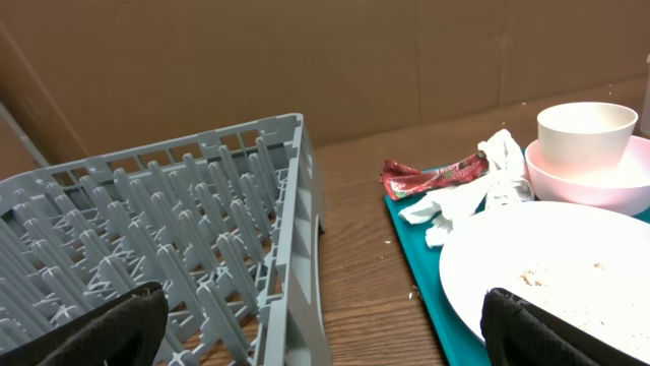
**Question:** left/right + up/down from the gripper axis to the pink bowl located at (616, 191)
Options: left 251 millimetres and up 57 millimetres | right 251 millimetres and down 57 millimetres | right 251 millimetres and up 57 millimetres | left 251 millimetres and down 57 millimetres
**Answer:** right 251 millimetres and down 57 millimetres

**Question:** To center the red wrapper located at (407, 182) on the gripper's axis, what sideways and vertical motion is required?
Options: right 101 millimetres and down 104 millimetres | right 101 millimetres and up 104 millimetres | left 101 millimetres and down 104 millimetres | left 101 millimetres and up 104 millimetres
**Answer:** right 101 millimetres and down 104 millimetres

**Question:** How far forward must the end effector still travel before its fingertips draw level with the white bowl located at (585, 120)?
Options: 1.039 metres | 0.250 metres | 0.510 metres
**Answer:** 0.250 metres

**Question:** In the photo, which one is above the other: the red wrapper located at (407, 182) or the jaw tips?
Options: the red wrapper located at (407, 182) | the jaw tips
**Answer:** the red wrapper located at (407, 182)

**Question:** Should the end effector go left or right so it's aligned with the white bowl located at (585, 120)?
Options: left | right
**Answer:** right

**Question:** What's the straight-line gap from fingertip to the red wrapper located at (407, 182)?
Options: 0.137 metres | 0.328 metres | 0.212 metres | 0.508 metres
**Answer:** 0.328 metres

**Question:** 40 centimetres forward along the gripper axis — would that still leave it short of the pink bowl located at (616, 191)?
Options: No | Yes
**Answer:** No

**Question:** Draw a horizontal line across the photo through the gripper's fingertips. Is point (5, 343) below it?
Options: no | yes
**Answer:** yes

